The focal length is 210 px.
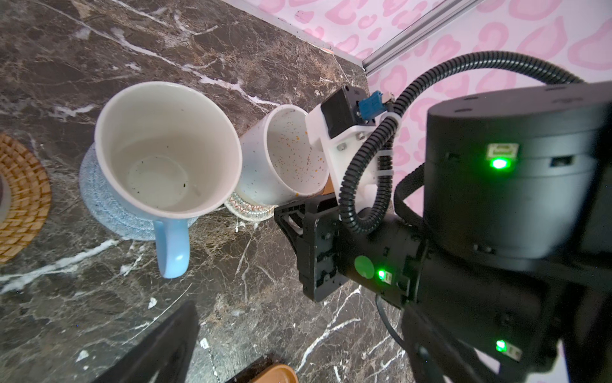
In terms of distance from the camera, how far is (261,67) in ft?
1.095

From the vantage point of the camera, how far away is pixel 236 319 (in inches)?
9.88

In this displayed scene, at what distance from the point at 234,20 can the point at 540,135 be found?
372 mm

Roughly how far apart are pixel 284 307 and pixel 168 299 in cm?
14.4

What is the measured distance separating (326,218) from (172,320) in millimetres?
102

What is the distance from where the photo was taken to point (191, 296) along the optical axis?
225mm

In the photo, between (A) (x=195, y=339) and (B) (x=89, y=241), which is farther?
(B) (x=89, y=241)

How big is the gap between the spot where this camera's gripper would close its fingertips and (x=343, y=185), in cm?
7.2

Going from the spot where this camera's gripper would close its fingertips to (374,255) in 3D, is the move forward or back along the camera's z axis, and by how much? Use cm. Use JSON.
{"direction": "forward", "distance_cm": 4.8}

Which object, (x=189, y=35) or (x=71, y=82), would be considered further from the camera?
(x=189, y=35)

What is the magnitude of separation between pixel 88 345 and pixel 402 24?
0.702 metres

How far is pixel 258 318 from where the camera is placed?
0.877 ft

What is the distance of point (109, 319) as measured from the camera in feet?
0.599

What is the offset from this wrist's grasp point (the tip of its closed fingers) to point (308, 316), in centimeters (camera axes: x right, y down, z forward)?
(1.6, 12.2, 22.4)

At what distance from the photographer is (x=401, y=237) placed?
13.5 cm

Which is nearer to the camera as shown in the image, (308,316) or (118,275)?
(118,275)

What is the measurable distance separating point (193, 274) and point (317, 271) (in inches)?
5.87

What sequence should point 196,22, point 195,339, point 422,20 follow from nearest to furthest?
point 195,339
point 196,22
point 422,20

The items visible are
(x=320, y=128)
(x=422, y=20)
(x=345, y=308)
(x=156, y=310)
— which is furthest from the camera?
(x=422, y=20)

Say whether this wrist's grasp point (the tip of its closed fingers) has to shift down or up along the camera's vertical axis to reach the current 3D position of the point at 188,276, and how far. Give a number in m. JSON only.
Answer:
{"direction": "down", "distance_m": 0.033}

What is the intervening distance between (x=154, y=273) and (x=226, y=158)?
134 mm

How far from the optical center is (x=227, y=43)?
30.2cm

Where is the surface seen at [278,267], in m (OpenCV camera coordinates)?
(-0.027, 0.099, 0.297)

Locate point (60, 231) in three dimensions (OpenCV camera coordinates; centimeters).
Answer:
(-19.2, 3.1, 17.2)

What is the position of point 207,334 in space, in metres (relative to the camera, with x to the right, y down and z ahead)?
(-0.096, 0.143, 0.229)

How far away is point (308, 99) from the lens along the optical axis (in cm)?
39.4

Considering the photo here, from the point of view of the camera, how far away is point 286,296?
0.298 m
